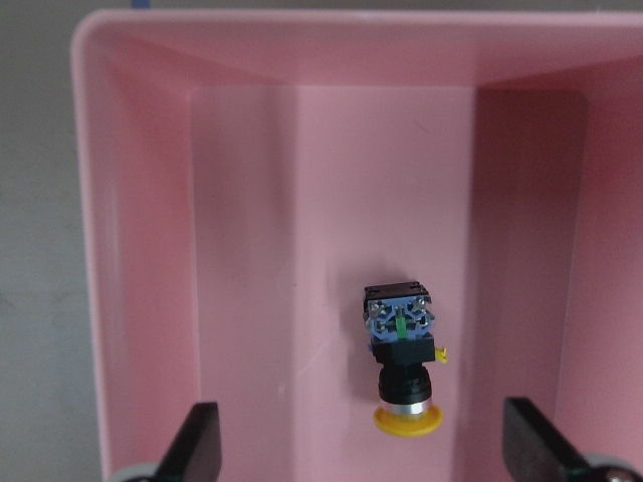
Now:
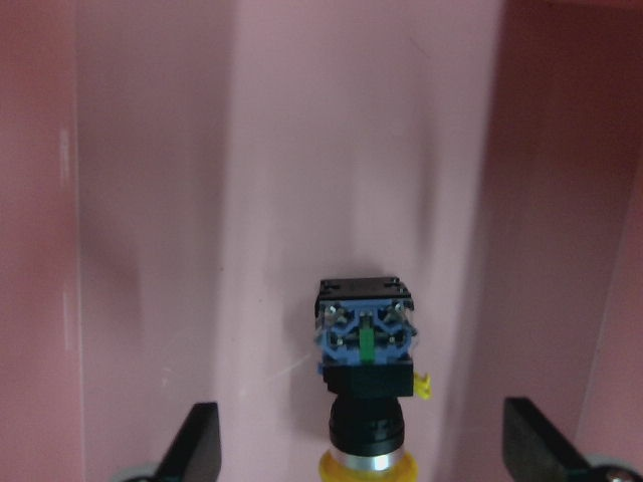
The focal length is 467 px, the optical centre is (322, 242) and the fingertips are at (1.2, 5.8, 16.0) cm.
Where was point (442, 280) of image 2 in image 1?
[449, 281]
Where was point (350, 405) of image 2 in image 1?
[392, 370]
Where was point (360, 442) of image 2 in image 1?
[401, 394]
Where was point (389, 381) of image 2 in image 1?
[418, 351]
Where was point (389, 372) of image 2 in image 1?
[417, 345]
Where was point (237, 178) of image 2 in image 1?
[302, 221]
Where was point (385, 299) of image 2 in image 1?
[411, 296]
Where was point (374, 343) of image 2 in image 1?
[406, 326]
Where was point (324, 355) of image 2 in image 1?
[372, 337]
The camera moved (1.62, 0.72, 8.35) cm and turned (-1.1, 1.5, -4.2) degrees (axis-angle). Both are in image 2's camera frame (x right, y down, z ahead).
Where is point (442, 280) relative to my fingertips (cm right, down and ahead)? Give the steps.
Same point in image 1: (449, 281)
Lens distortion: small
Corrected for the turn = (449, 281) rotated by (1.1, -1.5, 4.2) degrees = (433, 280)
Disparity in x = 433 − 442 = -9 px, too small to triangulate
Estimated depth ≈ 18.9 cm
Right of the camera = (x − centre x) × depth / focal length = (442 − 322) × 18.9 / 467 = 4.9 cm
Down from the camera = (y − centre y) × depth / focal length = (280 − 242) × 18.9 / 467 = 1.5 cm
From the fingertips = (right, down, depth) − fingertips = (4.9, 1.5, 18.9) − (1.2, 5.8, 16.0) = (3.7, -4.3, 2.9) cm
Between the fingers? no
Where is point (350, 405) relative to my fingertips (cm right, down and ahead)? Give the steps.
Same point in image 1: (392, 370)
Lens distortion: small
Corrected for the turn = (392, 370) rotated by (1.1, -1.5, 4.2) degrees = (370, 364)
Disparity in y = 364 − 405 = -41 px
Pixels from centre = 364 − 242 = 122 px
Depth = (focal length × move down − pixels from centre × move ahead) / disparity = (467 × 0.72 − 122 × 8.35) / (-41) = (336.24 − 1018.7) / (-41) = -682.46 / (-41) = 16.6 cm
Right of the camera = (x − centre x) × depth / focal length = (350 − 322) × 16.6 / 467 = 1.0 cm
Down from the camera = (y − centre y) × depth / focal length = (405 − 242) × 16.6 / 467 = 5.8 cm
From the fingertips = (right, down, depth) − fingertips = (1.0, 5.8, 16.6) − (1.2, 5.8, 16.0) = (-0.2, 0.0, 0.6) cm
Between the fingers? maybe
